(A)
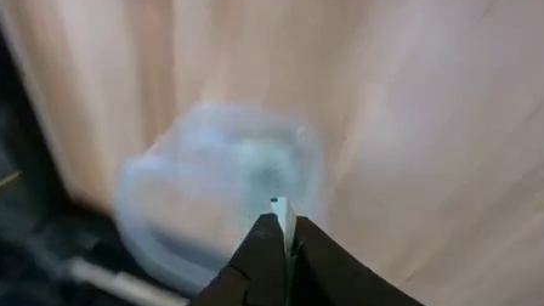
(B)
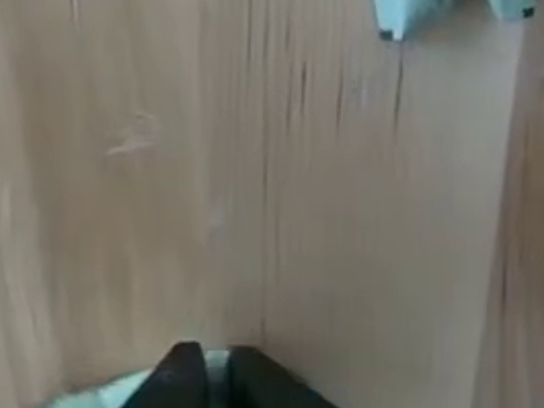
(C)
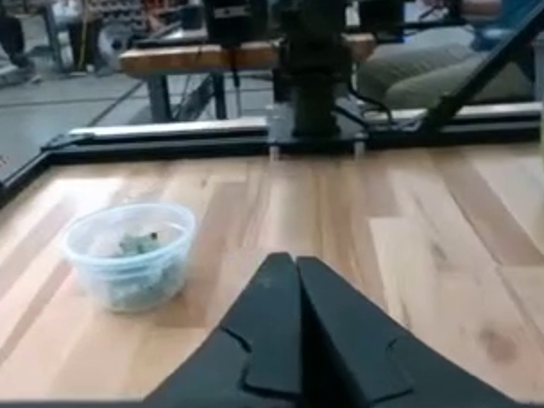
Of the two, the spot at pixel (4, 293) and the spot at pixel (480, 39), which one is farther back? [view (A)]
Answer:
the spot at pixel (4, 293)
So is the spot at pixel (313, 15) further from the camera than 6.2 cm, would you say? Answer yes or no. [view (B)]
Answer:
yes
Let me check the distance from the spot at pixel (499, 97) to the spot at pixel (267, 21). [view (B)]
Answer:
3.3 cm
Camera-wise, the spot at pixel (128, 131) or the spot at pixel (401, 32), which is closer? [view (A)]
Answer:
the spot at pixel (401, 32)
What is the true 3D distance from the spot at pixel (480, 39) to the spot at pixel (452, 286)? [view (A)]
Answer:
14.6 cm
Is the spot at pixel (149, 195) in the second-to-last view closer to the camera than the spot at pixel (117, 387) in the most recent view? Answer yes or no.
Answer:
yes
